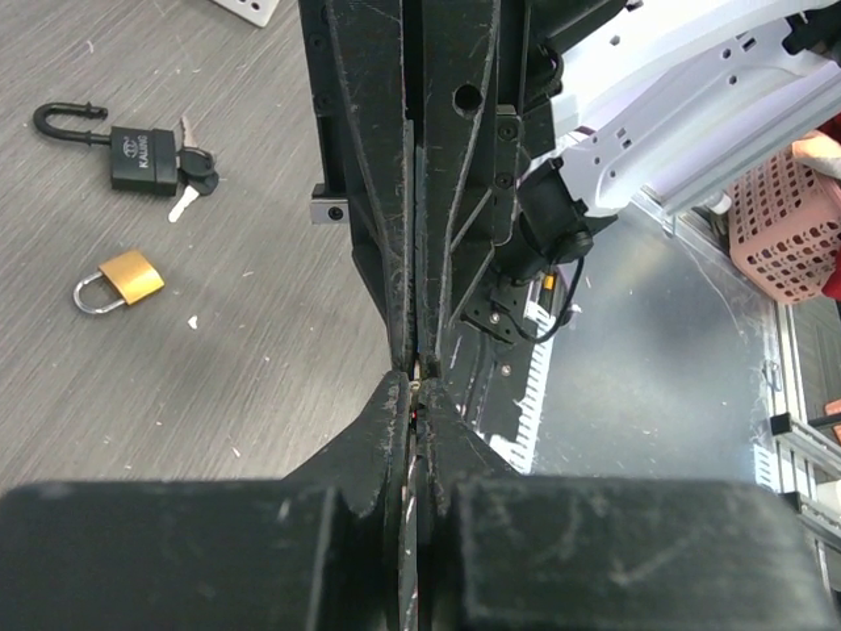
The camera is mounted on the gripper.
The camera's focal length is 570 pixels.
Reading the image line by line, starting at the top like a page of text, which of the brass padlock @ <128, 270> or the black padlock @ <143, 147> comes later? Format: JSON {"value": "the brass padlock"}
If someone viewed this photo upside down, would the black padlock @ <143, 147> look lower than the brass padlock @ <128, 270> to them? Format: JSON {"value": "yes"}
